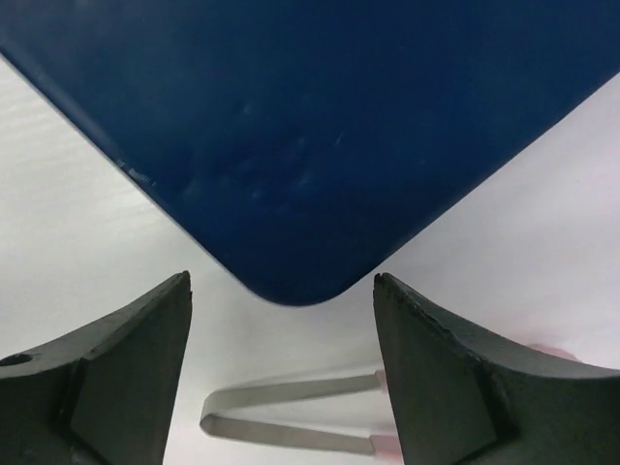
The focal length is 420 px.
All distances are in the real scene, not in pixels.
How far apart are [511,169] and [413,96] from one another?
3.94 inches

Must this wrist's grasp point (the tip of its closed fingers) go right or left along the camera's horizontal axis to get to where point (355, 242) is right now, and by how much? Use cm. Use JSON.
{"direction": "right", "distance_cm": 2.3}

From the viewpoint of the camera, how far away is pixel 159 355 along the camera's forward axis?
10.7 centimetres

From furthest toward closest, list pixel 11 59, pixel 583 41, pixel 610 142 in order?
pixel 610 142 > pixel 583 41 > pixel 11 59

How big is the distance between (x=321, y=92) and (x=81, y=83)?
60 mm

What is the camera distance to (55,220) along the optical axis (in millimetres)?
166

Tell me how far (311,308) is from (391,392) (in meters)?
0.074

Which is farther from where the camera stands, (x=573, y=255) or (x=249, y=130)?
(x=573, y=255)

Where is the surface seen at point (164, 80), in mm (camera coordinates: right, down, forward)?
(-36, -38, 102)

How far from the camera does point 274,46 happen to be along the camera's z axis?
10.4 cm

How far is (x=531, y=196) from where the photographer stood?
0.647 ft

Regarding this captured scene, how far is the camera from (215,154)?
0.360 ft

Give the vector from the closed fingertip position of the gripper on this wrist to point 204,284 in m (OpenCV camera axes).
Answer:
(-0.036, 0.006, 0.034)

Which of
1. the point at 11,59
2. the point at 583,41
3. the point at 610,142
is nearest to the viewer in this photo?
the point at 11,59

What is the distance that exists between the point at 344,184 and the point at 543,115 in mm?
60

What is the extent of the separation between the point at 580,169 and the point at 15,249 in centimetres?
25.0

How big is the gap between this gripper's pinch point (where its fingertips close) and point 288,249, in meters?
0.031

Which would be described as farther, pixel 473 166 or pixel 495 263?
pixel 495 263

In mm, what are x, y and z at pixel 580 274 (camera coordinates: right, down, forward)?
(134, 21, 214)

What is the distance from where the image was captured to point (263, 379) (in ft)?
0.661

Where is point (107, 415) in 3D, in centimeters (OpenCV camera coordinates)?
(-3.8, 3.4, 7.6)

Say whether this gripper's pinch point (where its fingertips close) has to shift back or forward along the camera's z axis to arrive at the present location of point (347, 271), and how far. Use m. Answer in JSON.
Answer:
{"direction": "back", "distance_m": 0.023}

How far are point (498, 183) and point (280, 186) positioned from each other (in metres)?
0.121

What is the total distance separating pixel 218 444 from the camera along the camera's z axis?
20.8 centimetres

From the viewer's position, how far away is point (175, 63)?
101 mm

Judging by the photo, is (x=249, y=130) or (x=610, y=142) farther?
(x=610, y=142)

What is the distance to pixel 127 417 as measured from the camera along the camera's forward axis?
3.37 inches
